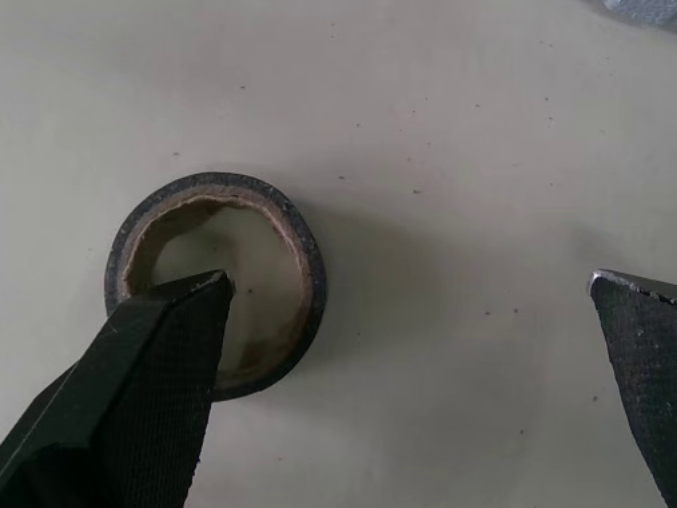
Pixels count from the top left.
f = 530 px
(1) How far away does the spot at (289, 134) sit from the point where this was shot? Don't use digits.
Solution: Eleven centimetres
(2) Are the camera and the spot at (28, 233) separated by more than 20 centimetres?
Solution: No
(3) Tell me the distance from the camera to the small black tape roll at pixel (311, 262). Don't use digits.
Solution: Ten centimetres
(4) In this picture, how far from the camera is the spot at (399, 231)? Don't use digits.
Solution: Eleven centimetres
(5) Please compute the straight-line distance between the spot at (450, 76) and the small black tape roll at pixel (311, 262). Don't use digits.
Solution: Five centimetres
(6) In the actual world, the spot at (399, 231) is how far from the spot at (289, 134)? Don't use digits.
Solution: Three centimetres
